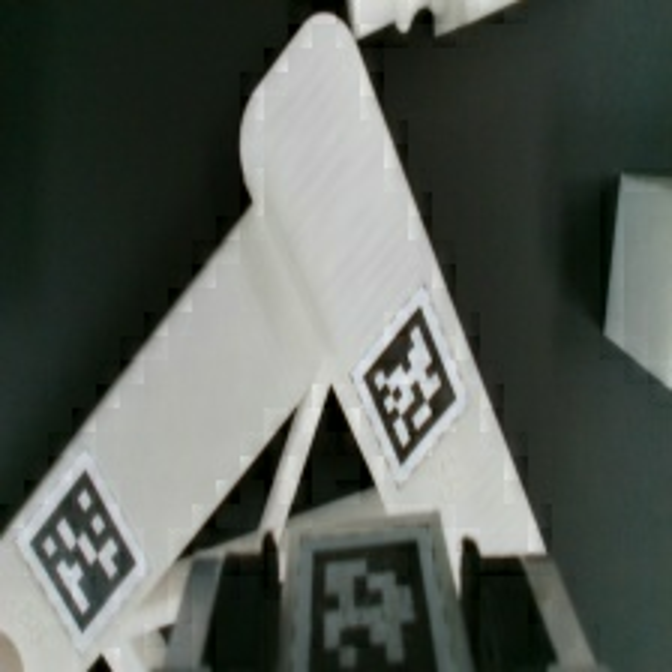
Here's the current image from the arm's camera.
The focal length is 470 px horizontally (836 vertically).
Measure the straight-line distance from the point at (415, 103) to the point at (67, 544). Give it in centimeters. 12.2
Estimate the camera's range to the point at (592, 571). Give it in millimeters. 174
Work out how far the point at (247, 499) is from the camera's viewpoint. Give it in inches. 6.3
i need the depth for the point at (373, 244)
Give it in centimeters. 12.9
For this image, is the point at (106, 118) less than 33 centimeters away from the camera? yes
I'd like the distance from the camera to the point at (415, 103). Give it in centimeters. 14.5
